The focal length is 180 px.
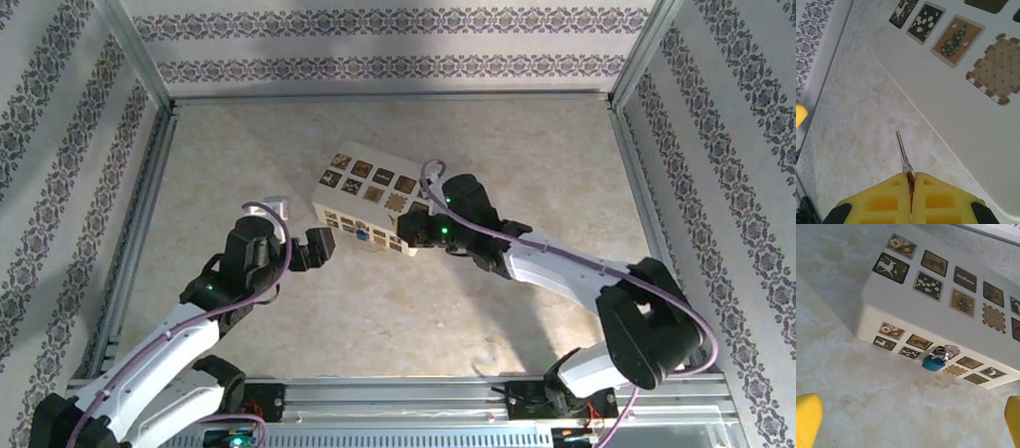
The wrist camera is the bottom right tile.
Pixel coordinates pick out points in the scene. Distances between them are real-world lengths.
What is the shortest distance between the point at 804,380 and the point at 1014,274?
57.5cm

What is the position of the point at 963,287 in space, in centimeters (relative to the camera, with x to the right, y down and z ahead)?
(7.9, -6.9, 25.7)

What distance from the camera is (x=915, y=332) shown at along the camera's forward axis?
0.209m

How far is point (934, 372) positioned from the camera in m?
0.277

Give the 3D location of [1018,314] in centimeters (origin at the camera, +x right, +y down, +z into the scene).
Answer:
(17.0, -3.3, 27.7)

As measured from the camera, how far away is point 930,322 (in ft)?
0.675

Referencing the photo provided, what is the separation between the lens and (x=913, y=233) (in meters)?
0.274

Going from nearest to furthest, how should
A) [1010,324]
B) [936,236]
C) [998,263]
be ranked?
[1010,324], [936,236], [998,263]

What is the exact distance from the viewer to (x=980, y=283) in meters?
0.278

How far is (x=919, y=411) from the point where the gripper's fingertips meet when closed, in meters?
0.162

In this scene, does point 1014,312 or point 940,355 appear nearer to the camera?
point 940,355

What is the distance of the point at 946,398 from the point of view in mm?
265

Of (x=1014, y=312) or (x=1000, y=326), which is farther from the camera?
(x=1014, y=312)

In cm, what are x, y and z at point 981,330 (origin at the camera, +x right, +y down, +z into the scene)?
(9.3, -0.7, 23.0)

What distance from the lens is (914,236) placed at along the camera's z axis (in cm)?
27.1

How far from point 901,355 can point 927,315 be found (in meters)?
0.086

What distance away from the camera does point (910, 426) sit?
22.9 cm

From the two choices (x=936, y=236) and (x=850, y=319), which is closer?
(x=850, y=319)

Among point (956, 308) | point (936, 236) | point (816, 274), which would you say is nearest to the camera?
point (956, 308)

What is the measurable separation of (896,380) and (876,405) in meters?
0.041

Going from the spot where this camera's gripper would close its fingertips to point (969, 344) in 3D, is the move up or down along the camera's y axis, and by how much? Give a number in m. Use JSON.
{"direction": "up", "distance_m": 0.025}

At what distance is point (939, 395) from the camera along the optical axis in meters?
0.262

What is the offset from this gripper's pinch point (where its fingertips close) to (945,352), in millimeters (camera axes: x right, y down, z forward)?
(43, -14, 135)

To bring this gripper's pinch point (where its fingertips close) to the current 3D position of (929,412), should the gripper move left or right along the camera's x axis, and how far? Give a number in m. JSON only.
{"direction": "right", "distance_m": 0.026}

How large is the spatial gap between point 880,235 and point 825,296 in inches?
7.78

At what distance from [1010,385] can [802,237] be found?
435 mm

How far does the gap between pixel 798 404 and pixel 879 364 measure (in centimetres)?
17.4
